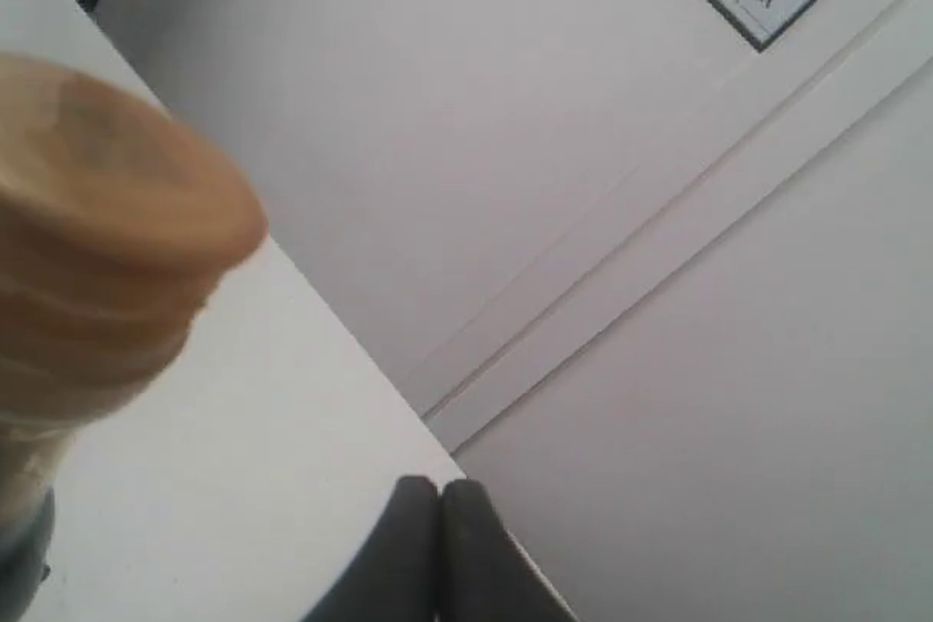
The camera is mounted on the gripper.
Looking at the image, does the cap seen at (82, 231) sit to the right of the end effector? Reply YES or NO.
NO.
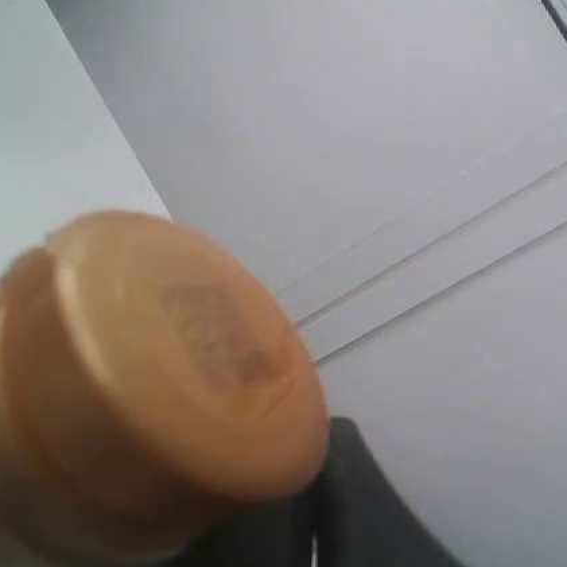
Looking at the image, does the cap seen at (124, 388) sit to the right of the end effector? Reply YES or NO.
NO.
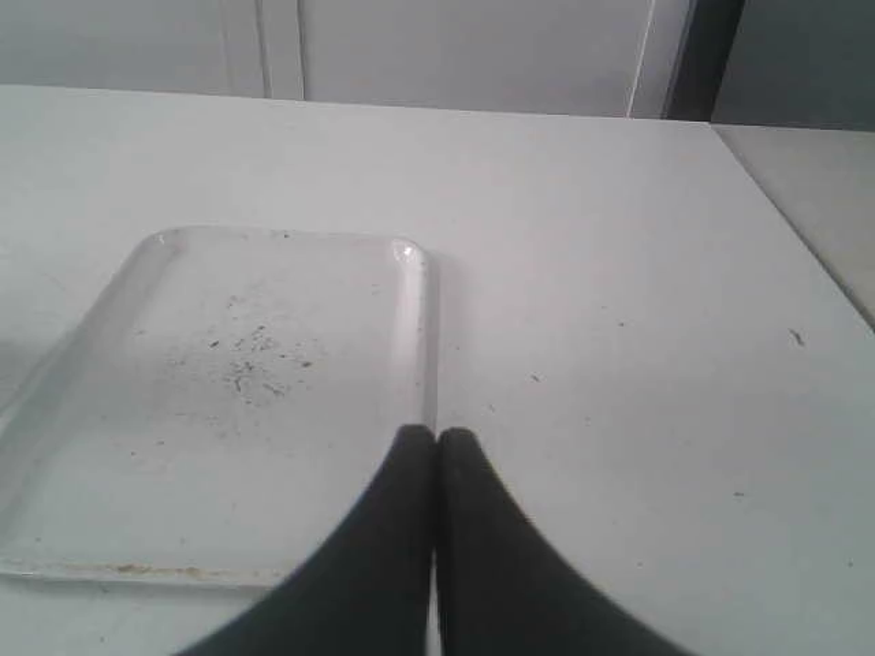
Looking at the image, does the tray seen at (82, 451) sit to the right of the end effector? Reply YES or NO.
NO.
